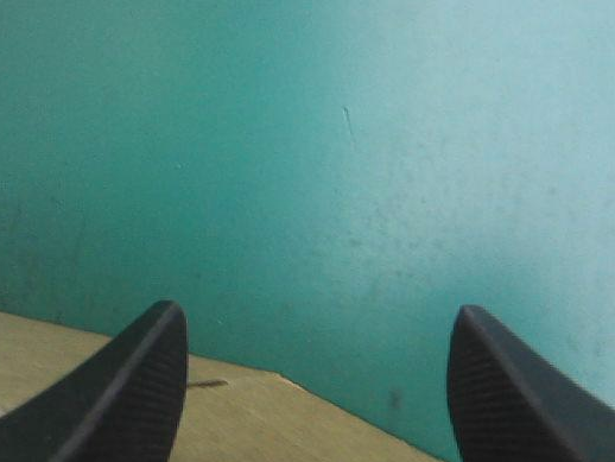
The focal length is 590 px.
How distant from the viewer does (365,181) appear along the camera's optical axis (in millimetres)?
296

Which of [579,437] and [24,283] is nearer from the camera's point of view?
[579,437]

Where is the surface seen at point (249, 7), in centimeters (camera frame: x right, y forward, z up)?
(-3.3, 32.7, 12.7)

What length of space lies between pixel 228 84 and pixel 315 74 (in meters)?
0.05

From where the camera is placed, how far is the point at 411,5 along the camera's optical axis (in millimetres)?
297

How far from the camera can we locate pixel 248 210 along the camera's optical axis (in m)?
0.31

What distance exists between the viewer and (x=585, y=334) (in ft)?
0.85

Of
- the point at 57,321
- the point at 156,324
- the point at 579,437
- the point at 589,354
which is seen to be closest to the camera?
the point at 579,437

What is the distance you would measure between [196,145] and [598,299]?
0.21 meters

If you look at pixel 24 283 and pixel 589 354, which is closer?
pixel 589 354

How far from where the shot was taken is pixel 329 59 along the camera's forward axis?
1.011 feet

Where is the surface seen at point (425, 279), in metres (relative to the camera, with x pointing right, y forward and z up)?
(0.056, 0.282, -0.023)

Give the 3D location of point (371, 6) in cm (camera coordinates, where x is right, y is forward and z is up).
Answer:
(3.4, 30.4, 11.9)

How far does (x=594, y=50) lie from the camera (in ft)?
0.88

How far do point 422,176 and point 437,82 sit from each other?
0.05 metres

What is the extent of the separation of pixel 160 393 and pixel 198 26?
27.5 centimetres

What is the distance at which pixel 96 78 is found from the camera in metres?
0.35

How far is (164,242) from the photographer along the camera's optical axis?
0.33m

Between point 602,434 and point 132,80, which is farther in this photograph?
point 132,80

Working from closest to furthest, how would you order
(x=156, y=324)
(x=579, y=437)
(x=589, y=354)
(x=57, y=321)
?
(x=579, y=437), (x=156, y=324), (x=589, y=354), (x=57, y=321)

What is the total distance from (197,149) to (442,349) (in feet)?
0.55

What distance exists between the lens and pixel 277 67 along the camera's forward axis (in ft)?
1.04

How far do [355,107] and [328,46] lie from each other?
3.8 cm
